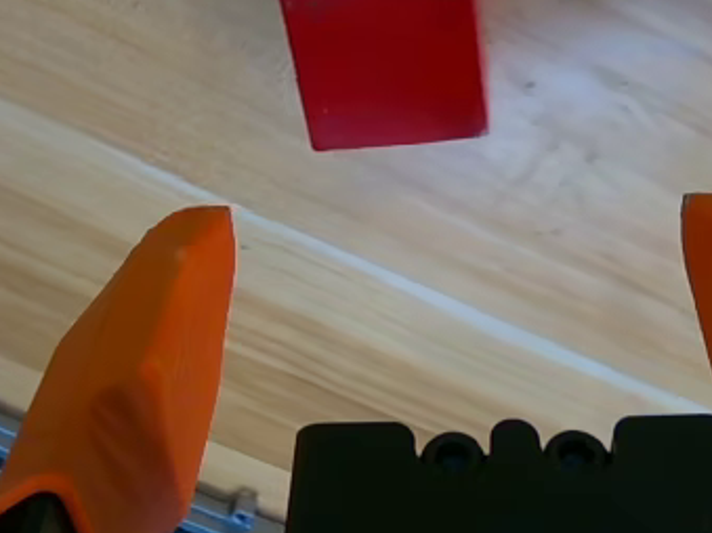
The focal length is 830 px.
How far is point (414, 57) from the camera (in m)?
0.168
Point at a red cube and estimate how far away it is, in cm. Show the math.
Pixel: (379, 5)
Edge pixels: (293, 51), (478, 27)
Size in the image = √((478 - 293)² + (51 - 27)²) = 187 px
Physical size ≈ 3.8 cm
Depth = focal length × physical size / size in the image = 830 × 3.8 / 187 = 16.9 cm
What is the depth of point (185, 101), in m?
0.226
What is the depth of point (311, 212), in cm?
23.8
